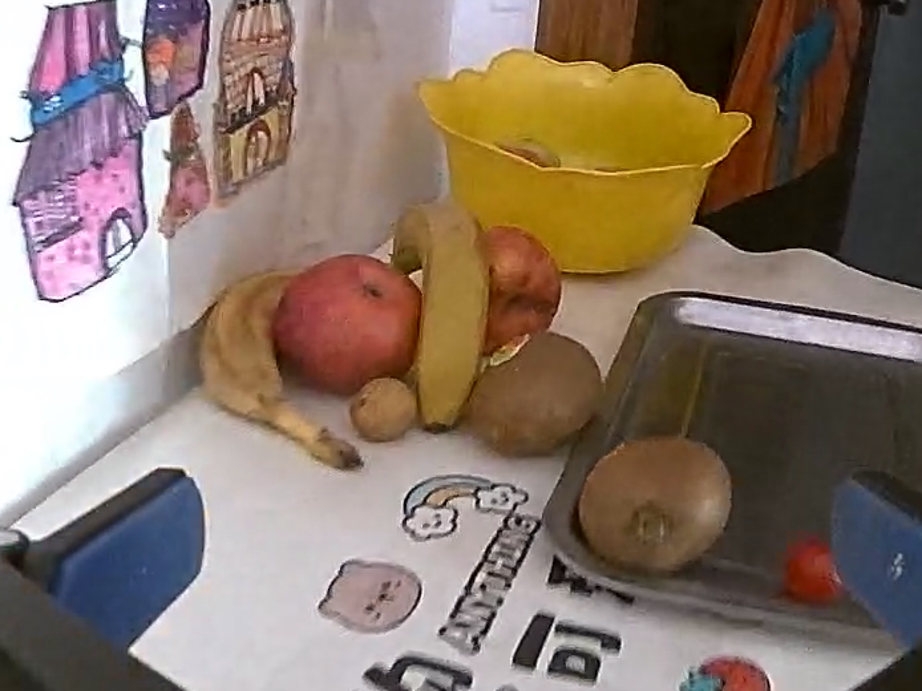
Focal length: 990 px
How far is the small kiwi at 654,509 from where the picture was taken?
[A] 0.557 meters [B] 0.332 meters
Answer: [B] 0.332 meters
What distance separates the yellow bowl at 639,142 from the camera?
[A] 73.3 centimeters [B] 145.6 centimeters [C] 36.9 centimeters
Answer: [A] 73.3 centimeters
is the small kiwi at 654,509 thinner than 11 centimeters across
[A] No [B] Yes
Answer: [B] Yes
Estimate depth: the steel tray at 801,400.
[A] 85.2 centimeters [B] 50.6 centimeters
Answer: [B] 50.6 centimeters
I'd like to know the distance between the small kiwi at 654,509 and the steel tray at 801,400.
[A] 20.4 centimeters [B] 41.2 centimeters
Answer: [A] 20.4 centimeters
